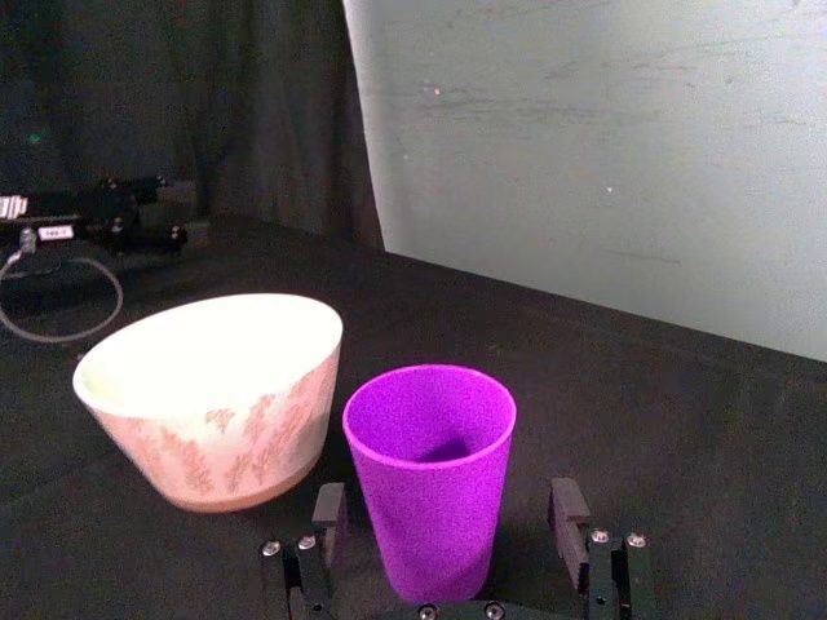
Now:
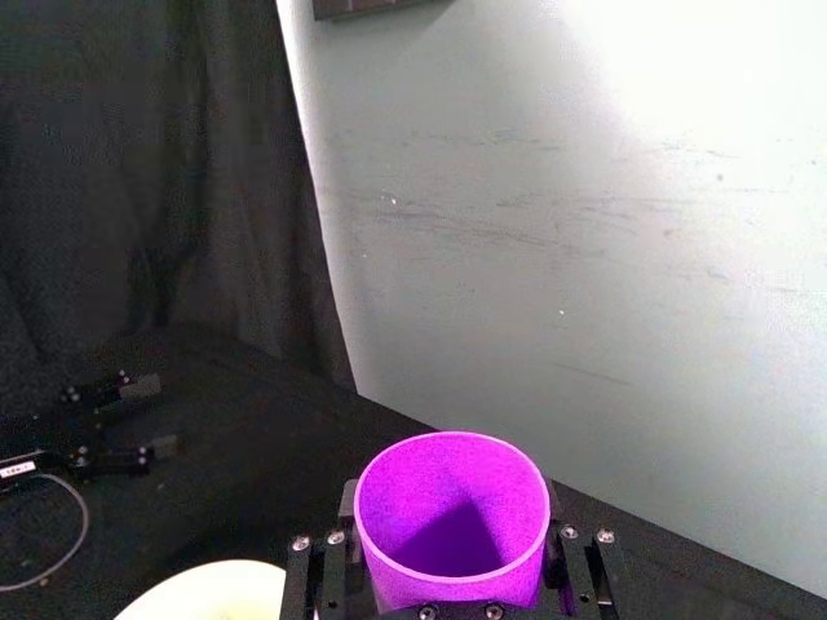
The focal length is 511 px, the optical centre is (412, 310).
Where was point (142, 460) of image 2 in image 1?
[174, 235]
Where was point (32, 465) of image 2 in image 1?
[70, 232]
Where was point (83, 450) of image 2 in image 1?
[118, 220]
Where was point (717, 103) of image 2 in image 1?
out of view
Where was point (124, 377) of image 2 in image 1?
[161, 180]
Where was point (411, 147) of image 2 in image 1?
[456, 28]
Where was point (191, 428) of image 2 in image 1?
[227, 272]
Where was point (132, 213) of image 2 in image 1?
[179, 96]
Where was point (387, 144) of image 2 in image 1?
[431, 29]
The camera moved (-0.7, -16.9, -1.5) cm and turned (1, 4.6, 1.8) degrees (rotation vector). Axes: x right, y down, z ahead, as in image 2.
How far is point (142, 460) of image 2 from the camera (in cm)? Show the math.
Same point in image 1: (174, 235)
Lens distortion: small
Corrected for the turn = (174, 235) rotated by (-1, -4.6, -1.8) degrees = (120, 250)
Disparity in y = 250 - 460 = -210 px
Pixels from centre = 250 - 310 = -60 px
Depth = (focal length · move down - pixels from centre · move ahead) / disparity = (511 · (-16.9) - (-60) · (-1.5)) / (-210) = (-8635.9 - 90) / (-210) = -8725.9 / (-210) = 41.6 cm
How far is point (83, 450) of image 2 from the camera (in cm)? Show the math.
Same point in image 1: (118, 220)
Lens distortion: small
Corrected for the turn = (118, 220) rotated by (-1, -4.6, -1.8) degrees = (59, 235)
Disparity in y = 235 - 450 = -215 px
Pixels from centre = 235 - 310 = -75 px
Depth = (focal length · move down - pixels from centre · move ahead) / disparity = (511 · (-16.9) - (-75) · (-1.5)) / (-215) = (-8635.9 - 112.5) / (-215) = -8748.4 / (-215) = 40.7 cm
